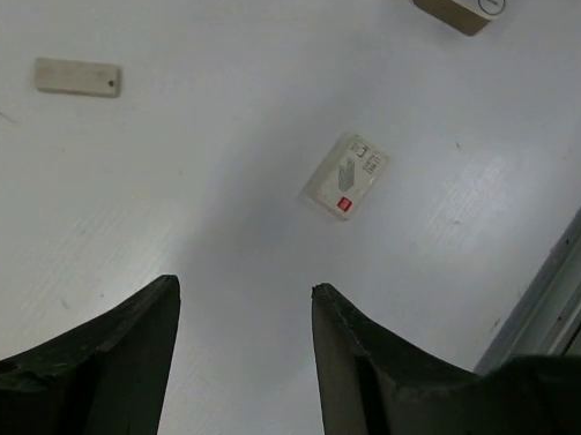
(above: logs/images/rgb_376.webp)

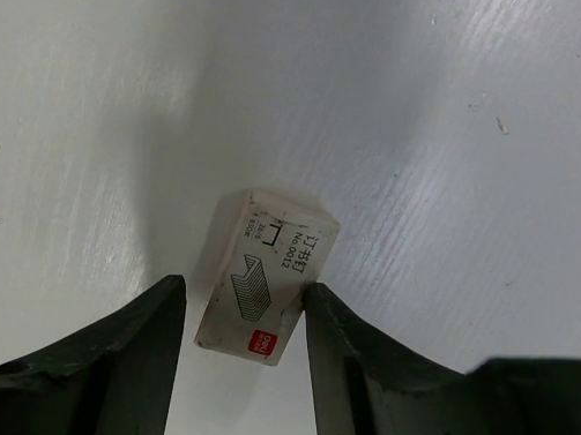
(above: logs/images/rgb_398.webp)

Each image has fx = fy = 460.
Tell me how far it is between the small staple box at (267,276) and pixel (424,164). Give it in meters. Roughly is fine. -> They're about 0.06 metres apart.
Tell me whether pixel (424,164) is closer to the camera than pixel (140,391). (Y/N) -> N
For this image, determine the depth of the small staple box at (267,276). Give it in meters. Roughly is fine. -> About 0.14 metres from the camera.
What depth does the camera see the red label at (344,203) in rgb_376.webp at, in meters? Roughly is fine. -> Roughly 0.32 metres.
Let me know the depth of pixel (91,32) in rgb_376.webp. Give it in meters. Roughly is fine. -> Around 0.31 metres.
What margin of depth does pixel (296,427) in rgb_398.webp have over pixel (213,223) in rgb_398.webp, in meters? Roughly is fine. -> 0.03 metres, approximately.
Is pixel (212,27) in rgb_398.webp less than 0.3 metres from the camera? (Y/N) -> Y
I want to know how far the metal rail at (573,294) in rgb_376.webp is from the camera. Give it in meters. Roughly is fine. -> Estimated at 0.37 metres.
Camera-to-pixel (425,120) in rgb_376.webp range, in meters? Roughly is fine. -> That's 0.35 metres.
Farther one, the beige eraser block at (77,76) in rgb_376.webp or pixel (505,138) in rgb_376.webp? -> That would be pixel (505,138) in rgb_376.webp.
